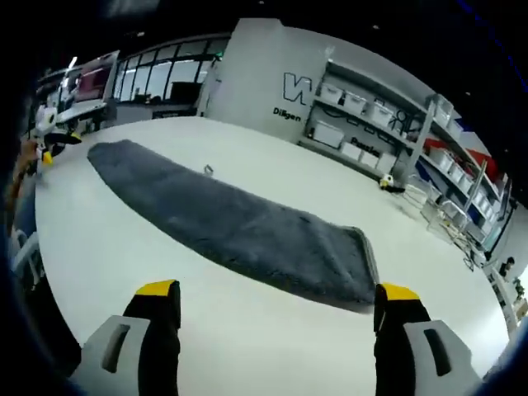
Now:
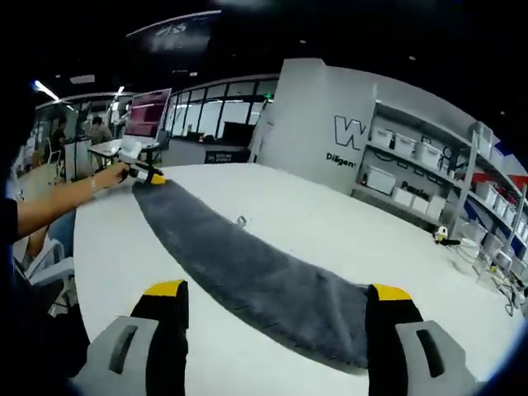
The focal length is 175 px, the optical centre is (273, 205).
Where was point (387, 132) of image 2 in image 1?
[337, 90]
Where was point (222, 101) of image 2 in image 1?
[171, 63]
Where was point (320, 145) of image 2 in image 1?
[268, 100]
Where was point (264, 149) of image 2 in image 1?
[211, 106]
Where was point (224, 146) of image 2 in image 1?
[171, 105]
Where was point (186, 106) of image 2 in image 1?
[135, 70]
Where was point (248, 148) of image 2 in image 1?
[195, 105]
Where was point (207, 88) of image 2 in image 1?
[157, 50]
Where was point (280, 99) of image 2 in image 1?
[230, 57]
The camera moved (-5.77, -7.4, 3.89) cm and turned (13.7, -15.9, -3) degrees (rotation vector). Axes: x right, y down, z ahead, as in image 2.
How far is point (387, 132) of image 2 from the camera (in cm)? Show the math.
In image 1: (337, 90)
Lens distortion: too large to triangulate
Estimated depth ≈ 170.6 cm
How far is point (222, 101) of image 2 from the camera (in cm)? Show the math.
In image 1: (171, 63)
Lens distortion: too large to triangulate
Estimated depth ≈ 409.9 cm
